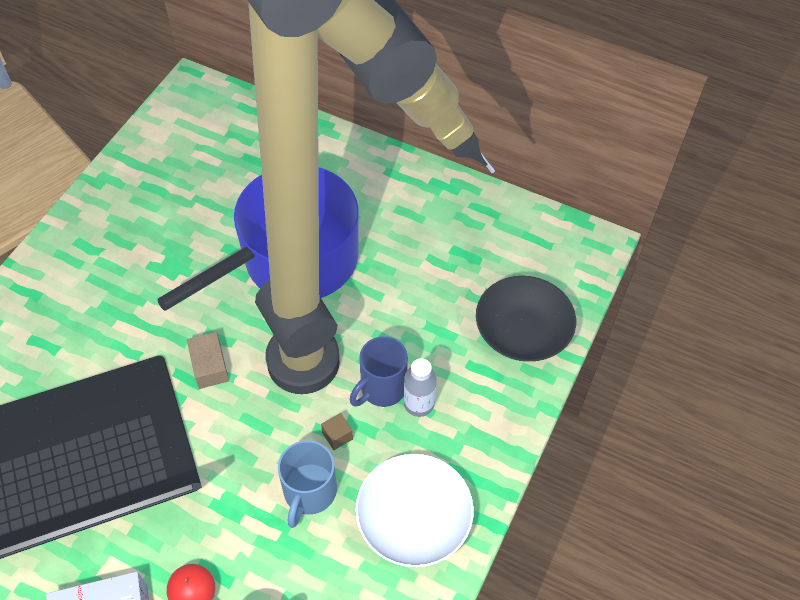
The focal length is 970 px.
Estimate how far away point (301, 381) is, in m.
1.485
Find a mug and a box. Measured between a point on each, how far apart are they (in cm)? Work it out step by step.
Mug: at (381, 363), depth: about 152.7 cm
Box: at (207, 360), depth: about 149.8 cm
Gap across the image: about 26.8 cm
Depth gap = 152.7 - 149.8 = 2.9 cm
Straight-line distance = sqrt(gap across the image^2 + depth gap^2) = sqrt(26.8^2 + 2.9^2) = 27.0 cm
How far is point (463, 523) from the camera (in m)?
1.382
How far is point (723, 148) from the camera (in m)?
2.744
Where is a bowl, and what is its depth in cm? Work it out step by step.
Position in the image: (414, 510)
Edges: (356, 510), (472, 510)
Size in the image = 472 - 356 = 116 px
Real size: about 16.6 cm
Depth = focal length * real size / size in the image = 970 * 16.6 / 116 = 138.8 cm
